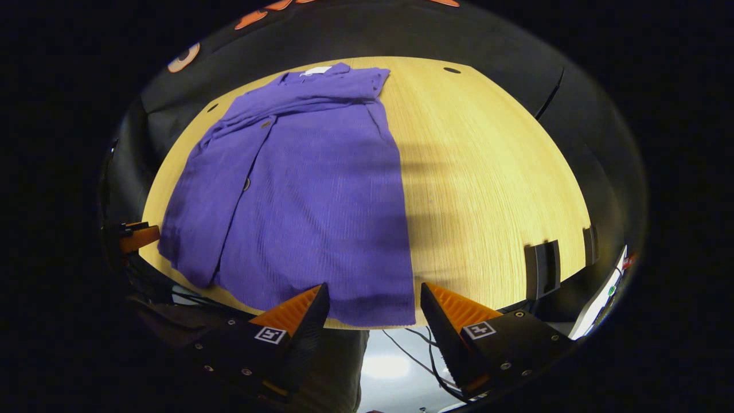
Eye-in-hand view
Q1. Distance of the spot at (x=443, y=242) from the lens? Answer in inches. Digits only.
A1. 6.4

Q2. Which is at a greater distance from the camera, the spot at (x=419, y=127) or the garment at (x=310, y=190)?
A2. spot at (x=419, y=127)

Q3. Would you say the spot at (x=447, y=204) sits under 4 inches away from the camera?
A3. no

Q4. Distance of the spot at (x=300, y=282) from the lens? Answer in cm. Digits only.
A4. 14.5

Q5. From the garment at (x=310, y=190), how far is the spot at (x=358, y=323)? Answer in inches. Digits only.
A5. 5.9

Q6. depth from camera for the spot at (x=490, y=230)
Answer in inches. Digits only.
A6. 6.4

